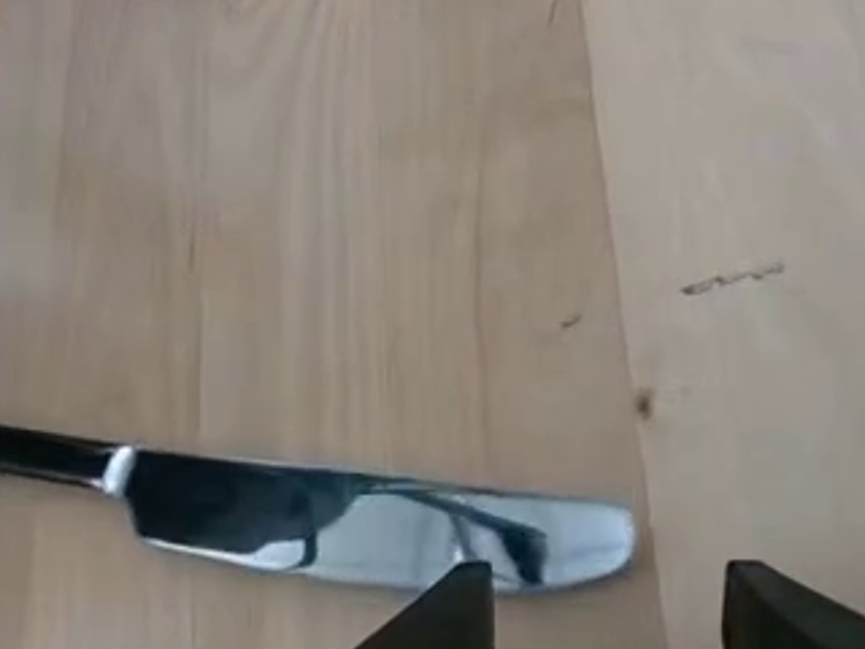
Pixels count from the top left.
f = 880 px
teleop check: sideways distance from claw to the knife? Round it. 2 inches to the left
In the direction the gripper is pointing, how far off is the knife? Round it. 2 inches
